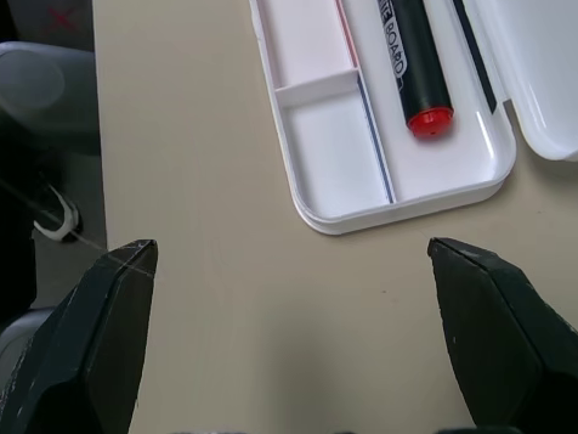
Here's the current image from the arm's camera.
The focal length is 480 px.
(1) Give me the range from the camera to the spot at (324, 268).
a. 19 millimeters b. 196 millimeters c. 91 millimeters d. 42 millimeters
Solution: b
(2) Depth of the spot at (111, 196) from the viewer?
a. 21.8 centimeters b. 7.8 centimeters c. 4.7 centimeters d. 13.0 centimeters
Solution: a
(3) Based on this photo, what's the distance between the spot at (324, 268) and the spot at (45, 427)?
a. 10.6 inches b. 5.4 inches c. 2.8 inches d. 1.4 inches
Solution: b
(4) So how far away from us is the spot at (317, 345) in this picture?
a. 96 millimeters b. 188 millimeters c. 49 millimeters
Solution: b
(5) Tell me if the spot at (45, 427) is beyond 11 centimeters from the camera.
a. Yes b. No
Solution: b
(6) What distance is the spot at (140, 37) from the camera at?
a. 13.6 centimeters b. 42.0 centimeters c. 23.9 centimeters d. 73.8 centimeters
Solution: c
